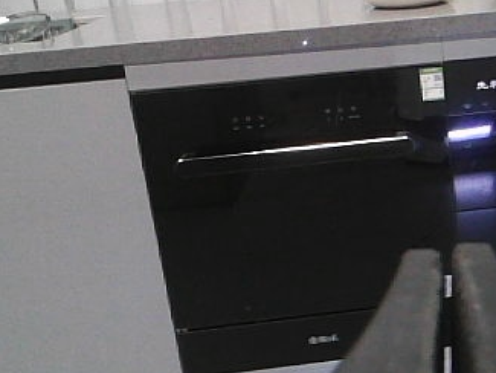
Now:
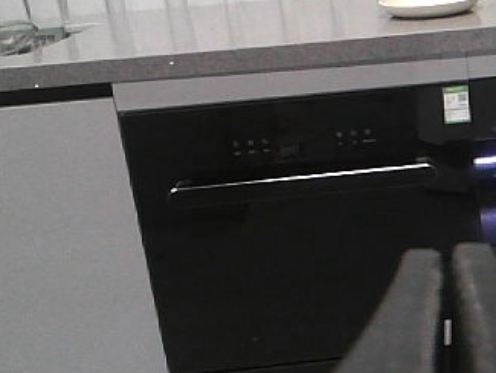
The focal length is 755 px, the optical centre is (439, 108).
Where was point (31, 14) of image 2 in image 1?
[39, 8]
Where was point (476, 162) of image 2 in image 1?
[450, 135]
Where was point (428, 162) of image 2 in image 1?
[407, 135]
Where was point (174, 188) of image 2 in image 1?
[180, 159]
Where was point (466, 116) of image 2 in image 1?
[441, 95]
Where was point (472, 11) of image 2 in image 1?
[446, 2]
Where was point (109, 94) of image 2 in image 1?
[121, 75]
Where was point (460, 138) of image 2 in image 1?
[435, 114]
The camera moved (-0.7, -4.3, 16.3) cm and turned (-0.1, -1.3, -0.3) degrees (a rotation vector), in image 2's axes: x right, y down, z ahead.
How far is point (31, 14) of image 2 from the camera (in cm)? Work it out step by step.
In image 1: (39, 8)
Lens distortion: too large to triangulate
Depth ≈ 188.7 cm
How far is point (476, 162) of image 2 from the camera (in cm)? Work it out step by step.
In image 1: (450, 135)
Lens distortion: small
With the camera's turn undone = (450, 135) rotated by (0.1, 1.3, 0.3) degrees = (467, 134)
Parallax in y = 134 - 162 = -28 px
Pixels from centre = 134 - 108 = 26 px
Depth = (focal length * move down - pixels from centre * move ahead) / parallax = (755 * (-4.3) - 26 * 16.3) / (-28) = (-3246.5 - 423.8) / (-28) = -3670.3 / (-28) = 131.1 cm
